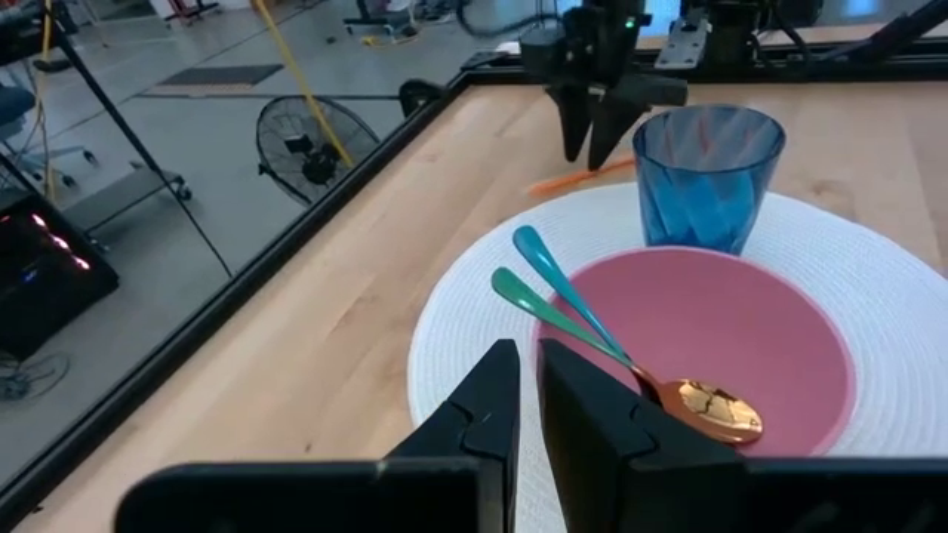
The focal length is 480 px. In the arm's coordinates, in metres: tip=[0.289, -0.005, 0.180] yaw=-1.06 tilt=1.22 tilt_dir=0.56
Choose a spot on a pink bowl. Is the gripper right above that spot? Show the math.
Pink bowl: pixel (713, 323)
Spot straight below the gripper: below the picture
Error right in the picture ≈ 0.112 m
Error up in the picture ≈ 0.129 m
Picture right, in the arm's axes = (cos(yaw), sin(yaw)) = (cos(-1.06), sin(-1.06)) = (0.489, -0.872)
Picture up, in the arm's axes = (-sin(yaw), cos(yaw)) = (0.872, 0.489)
Move = error right * picture right + error up * picture up = 0.112 * (0.489, -0.872) + 0.129 * (0.872, 0.489) = (0.167, -0.035) m
Target = tip + move = (0.289, -0.005) + (0.167, -0.035) = (0.456, -0.040) m
Length of the move = sqrt(0.167^2 + (-0.035)^2) = 0.171 m
Lined up (within 0.02 m)? 0.171 >= 0.02, so no
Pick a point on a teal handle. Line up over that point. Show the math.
Teal handle: pixel (508, 286)
Spot straight below the gripper: below the picture
Error right in the picture ≈ -0.006 m
Error up in the picture ≈ 0.128 m
Picture right, in the arm's axes = (cos(yaw), sin(yaw)) = (cos(-1.06), sin(-1.06)) = (0.489, -0.872)
Picture up, in the arm's axes = (-sin(yaw), cos(yaw)) = (0.872, 0.489)
Move = error right * picture right + error up * picture up = -0.006 * (0.489, -0.872) + 0.128 * (0.872, 0.489) = (0.109, 0.068) m
Target = tip + move = (0.289, -0.005) + (0.109, 0.068) = (0.398, 0.063) m
Length of the move = sqrt(0.109^2 + 0.068^2) = 0.128 m
Lined up before moving (within 0.02 m)? 0.128 >= 0.02, so no
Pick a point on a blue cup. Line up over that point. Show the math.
Blue cup: pixel (708, 147)
Spot straight below the gripper: below the picture
Error right in the picture ≈ 0.140 m
Error up in the picture ≈ 0.240 m
Picture right, in the arm's axes = (cos(yaw), sin(yaw)) = (cos(-1.06), sin(-1.06)) = (0.489, -0.872)
Picture up, in the arm's axes = (-sin(yaw), cos(yaw)) = (0.872, 0.489)
Move = error right * picture right + error up * picture up = 0.140 * (0.489, -0.872) + 0.240 * (0.872, 0.489) = (0.278, -0.005) m
Target = tip + move = (0.289, -0.005) + (0.278, -0.005) = (0.567, -0.010) m
Length of the move = sqrt(0.278^2 + (-0.005)^2) = 0.278 m
Lined up before moving (within 0.02 m)? 0.278 >= 0.02, so no
